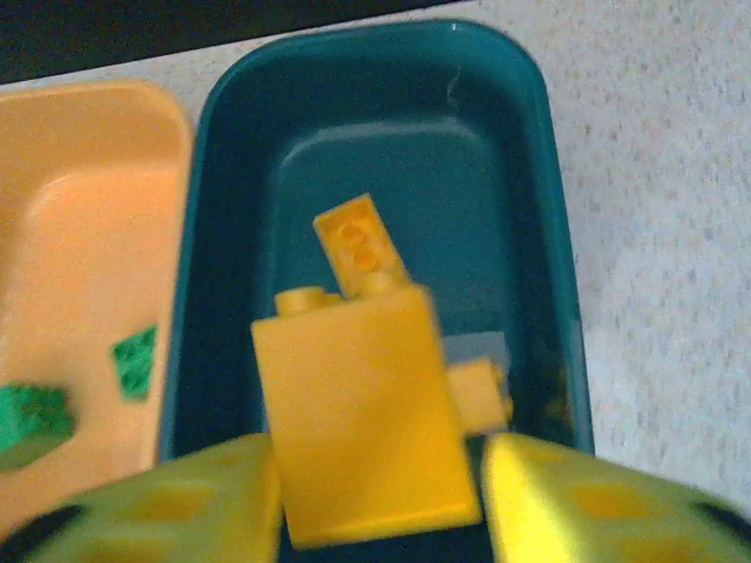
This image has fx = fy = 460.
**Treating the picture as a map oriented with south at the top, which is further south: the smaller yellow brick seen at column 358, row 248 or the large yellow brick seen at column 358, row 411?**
the smaller yellow brick

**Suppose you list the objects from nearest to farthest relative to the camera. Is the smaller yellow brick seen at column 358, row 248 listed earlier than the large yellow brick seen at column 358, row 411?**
no

